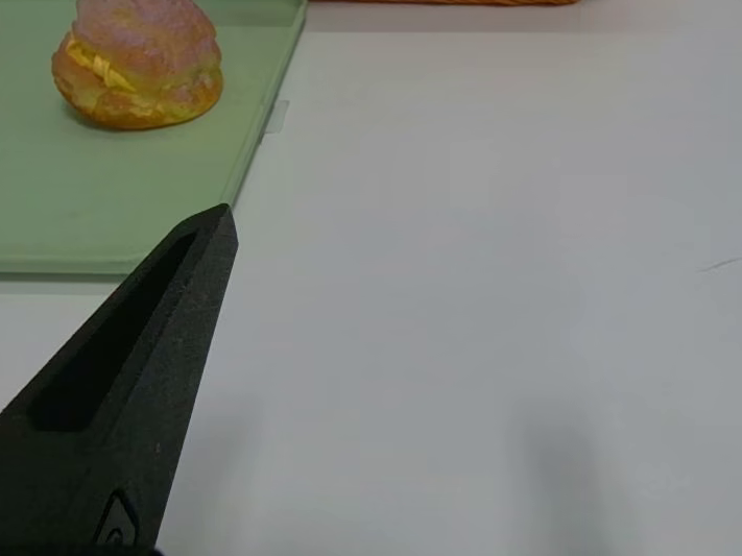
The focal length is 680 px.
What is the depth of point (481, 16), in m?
0.439
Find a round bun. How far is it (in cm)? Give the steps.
Pixel: (137, 71)
Edges: (52, 72), (215, 38)
Size in the image = √((215 − 52)² + (72 − 38)²) = 167 px
Real size ≈ 7.9 cm
Depth = focal length × real size ÷ size in the image = 680 × 7.9 ÷ 167 = 32.2 cm
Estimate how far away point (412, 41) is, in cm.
41.4
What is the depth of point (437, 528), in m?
0.189
